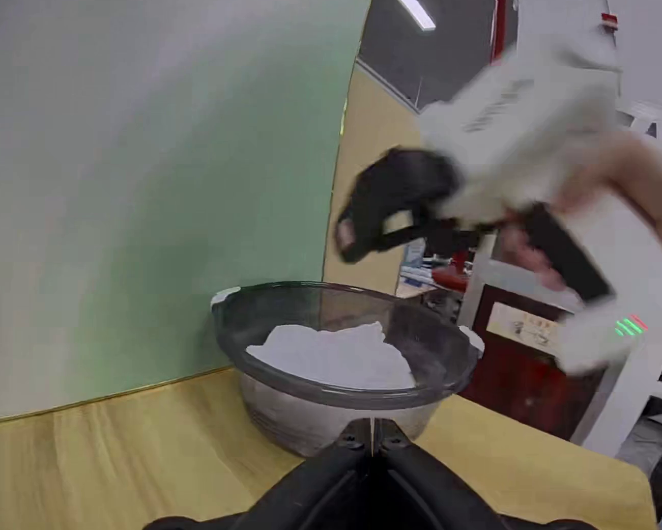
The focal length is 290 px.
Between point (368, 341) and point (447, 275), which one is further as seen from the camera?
point (447, 275)

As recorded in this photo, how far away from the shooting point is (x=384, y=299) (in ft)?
1.833

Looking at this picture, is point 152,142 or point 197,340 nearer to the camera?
point 152,142

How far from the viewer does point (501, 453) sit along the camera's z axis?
32.3 cm

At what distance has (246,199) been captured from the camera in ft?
1.520

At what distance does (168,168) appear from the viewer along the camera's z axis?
0.362 meters

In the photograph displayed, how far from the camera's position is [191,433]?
0.320 metres

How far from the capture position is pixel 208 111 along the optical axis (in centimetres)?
38.1

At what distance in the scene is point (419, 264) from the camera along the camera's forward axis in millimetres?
1834

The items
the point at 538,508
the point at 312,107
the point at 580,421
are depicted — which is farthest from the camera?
the point at 580,421

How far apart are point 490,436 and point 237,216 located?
55.0 centimetres

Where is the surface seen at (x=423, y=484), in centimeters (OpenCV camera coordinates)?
(2.3, 5.8, 5.9)

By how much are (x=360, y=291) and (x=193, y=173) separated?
37.4cm

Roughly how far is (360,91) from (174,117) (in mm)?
446

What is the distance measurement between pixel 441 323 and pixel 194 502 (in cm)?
44.2

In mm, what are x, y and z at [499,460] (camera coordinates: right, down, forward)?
(243, 288, 311)

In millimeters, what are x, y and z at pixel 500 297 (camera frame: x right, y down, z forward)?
(627, 112, 949)

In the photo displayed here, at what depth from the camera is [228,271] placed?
1.521 feet

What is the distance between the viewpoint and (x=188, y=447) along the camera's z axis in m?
0.295

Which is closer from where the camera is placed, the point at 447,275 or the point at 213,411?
the point at 213,411

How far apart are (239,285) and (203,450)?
269mm

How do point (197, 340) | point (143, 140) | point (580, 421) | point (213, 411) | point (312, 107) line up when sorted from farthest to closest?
point (580, 421), point (312, 107), point (197, 340), point (213, 411), point (143, 140)

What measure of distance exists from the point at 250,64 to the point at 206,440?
56.1cm
